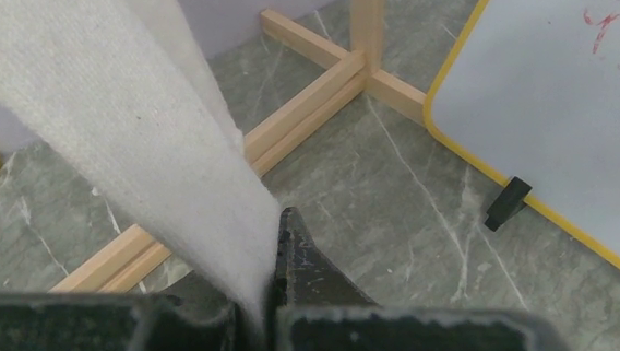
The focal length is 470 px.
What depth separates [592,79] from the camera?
0.29 m

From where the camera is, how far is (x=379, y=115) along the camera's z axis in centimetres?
40.8

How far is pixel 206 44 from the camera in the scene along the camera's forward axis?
0.46 meters

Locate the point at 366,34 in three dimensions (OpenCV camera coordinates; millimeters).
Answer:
(45, -113, 375)

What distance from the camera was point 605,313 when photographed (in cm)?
29.5

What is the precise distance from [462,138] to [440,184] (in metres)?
0.04

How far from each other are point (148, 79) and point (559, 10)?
304mm

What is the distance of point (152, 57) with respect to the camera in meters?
0.07

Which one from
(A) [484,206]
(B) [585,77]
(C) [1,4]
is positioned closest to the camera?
(C) [1,4]

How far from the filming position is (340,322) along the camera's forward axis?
34 mm

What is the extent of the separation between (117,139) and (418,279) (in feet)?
0.92

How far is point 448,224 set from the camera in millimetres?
340

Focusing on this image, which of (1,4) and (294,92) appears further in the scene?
(294,92)

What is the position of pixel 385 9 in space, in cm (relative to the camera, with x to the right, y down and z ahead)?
(8.1, -17.8, 50.0)

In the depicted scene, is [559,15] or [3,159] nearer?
[559,15]

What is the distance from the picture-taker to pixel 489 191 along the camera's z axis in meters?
0.35

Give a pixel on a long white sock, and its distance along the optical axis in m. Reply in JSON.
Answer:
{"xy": [56, 56], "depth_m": 0.059}

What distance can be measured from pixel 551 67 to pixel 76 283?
328 mm
